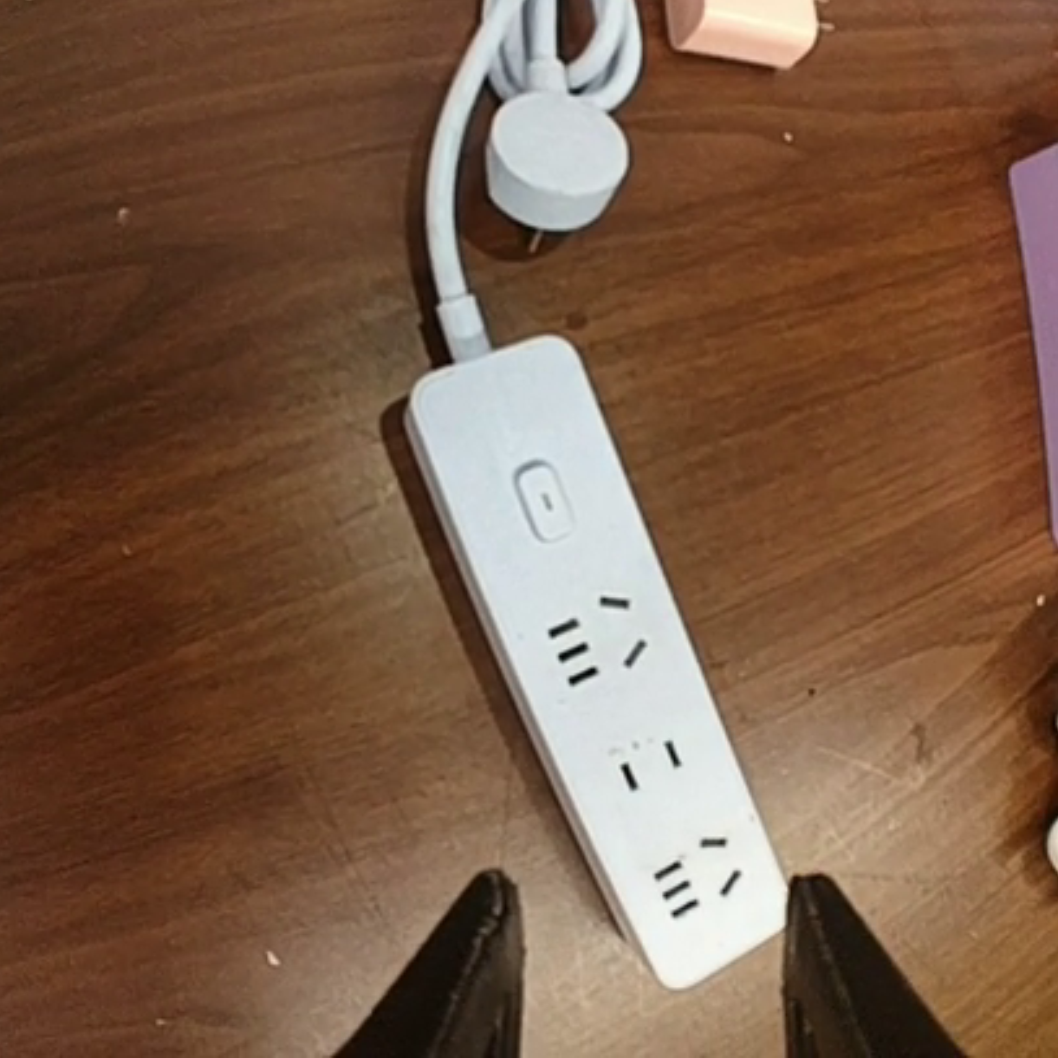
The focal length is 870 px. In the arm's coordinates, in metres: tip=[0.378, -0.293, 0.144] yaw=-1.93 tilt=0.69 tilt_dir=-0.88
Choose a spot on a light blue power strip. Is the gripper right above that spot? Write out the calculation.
Light blue power strip: at (593, 656)
Spot straight below the gripper: (454, 738)
Gap right in the image ≈ 0.029 m
Gap up in the image ≈ 0.024 m
Image right, in the arm's axes = (cos(yaw), sin(yaw)) = (cos(-1.93), sin(-1.93)) = (-0.352, -0.936)
Image up, in the arm's axes = (-sin(yaw), cos(yaw)) = (0.936, -0.352)
Move = gap right × image right + gap up × image up = 0.029 × (-0.352, -0.936) + 0.024 × (0.936, -0.352) = (0.012, -0.036) m
Target = tip + move = (0.378, -0.293) + (0.012, -0.036) = (0.390, -0.329) m
Distance to move = √(0.012² + (-0.036)²) = 0.038 m
Lined up (within 0.02 m)? 0.038 ≥ 0.02, so no
